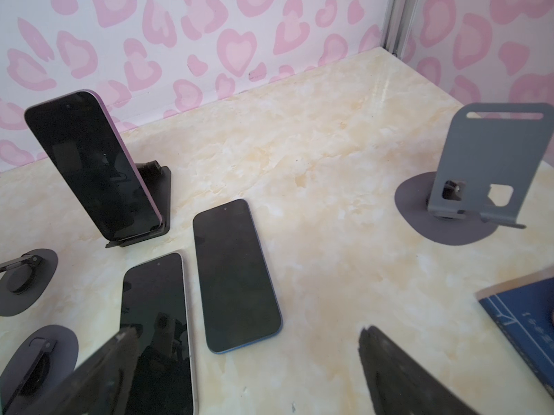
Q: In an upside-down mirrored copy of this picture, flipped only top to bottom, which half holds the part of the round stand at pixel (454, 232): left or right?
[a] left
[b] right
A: [b]
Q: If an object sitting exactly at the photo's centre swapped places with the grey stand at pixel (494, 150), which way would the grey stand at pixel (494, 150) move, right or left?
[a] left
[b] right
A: [a]
